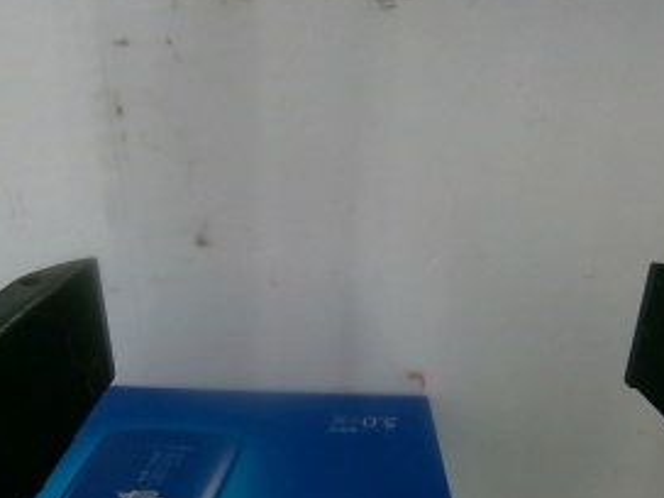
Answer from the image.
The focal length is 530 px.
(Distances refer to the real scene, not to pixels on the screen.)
How far is pixel [184, 440] from pixel [467, 191]?
Roughly 18.1 centimetres.

Could you estimate how far pixel [584, 164] is from the camera?
I'd estimate 25.7 centimetres.

distance from camera to pixel [184, 440]?
Somewhere near 24.6 centimetres.

